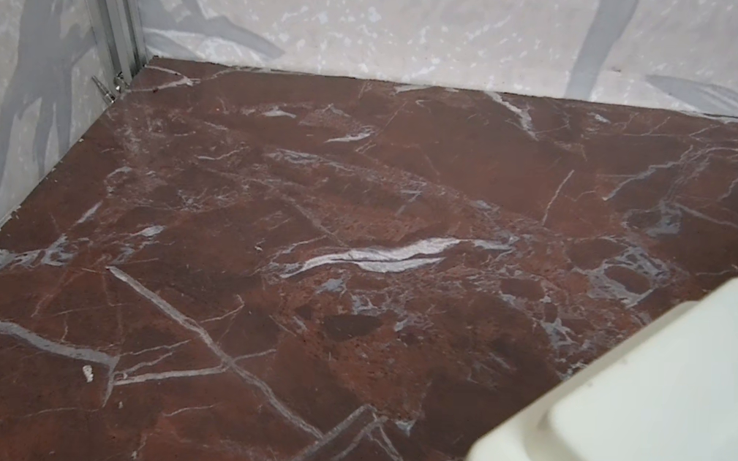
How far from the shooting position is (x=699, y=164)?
36.4 cm

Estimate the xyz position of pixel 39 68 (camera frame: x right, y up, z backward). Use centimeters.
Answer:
(-25.8, 12.1, -35.4)

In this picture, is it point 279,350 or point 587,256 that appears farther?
point 587,256

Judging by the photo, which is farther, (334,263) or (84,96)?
(84,96)

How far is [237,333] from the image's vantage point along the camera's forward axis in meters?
0.22

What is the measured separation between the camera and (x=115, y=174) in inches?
11.60

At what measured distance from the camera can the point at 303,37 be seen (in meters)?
0.44

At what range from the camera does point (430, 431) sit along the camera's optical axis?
0.20 metres

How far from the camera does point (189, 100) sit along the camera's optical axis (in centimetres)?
36.8

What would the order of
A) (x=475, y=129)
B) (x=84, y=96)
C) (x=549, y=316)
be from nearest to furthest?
(x=549, y=316) < (x=475, y=129) < (x=84, y=96)

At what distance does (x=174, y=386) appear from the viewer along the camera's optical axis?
19.6 cm

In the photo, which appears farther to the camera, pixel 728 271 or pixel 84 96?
pixel 84 96

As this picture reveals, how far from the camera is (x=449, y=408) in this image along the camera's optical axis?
0.21 meters

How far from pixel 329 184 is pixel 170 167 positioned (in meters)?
0.10

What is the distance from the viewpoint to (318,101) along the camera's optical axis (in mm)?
383

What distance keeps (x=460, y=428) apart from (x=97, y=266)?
19.1 centimetres

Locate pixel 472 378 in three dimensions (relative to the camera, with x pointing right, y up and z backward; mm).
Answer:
(42, -61, -223)

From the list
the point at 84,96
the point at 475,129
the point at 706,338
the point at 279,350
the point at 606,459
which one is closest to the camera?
the point at 606,459

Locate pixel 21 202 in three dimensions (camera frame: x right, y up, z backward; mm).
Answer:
(-212, 18, -266)

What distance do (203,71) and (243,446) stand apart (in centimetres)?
31.3

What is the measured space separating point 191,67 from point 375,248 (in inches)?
9.62

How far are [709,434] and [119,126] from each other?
351 millimetres

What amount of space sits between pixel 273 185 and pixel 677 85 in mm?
328
